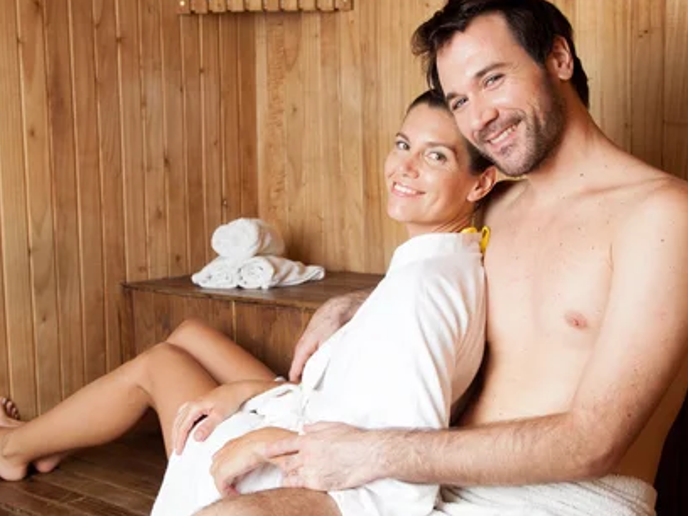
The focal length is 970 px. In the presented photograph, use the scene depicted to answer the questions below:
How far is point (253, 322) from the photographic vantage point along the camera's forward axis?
261 centimetres

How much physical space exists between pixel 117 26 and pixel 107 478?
129cm

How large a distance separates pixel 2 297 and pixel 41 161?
385mm

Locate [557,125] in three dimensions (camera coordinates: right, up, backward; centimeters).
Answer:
(36, 22, -165)

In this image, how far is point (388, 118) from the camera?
3.05 meters

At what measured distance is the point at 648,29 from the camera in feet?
8.28

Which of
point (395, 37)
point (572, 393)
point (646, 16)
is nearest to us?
point (572, 393)

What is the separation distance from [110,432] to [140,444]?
15.2 inches

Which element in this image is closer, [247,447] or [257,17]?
[247,447]

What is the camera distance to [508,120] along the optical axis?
64.3 inches

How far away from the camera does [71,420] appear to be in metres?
2.33

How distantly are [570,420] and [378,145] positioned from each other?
179cm

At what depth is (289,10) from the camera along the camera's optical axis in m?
3.15

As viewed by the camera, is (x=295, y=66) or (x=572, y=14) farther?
(x=295, y=66)

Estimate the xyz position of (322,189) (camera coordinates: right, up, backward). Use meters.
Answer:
(-0.07, 0.23, -3.24)

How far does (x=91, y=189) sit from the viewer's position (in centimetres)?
278

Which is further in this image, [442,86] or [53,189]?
[53,189]

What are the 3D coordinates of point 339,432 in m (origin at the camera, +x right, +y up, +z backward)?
(-0.01, -0.27, -1.49)

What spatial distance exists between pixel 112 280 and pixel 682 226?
6.16 feet

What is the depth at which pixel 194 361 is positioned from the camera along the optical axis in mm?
2322

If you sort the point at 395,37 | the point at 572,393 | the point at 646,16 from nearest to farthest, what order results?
1. the point at 572,393
2. the point at 646,16
3. the point at 395,37

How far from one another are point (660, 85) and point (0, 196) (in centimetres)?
174

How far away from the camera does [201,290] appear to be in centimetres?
277
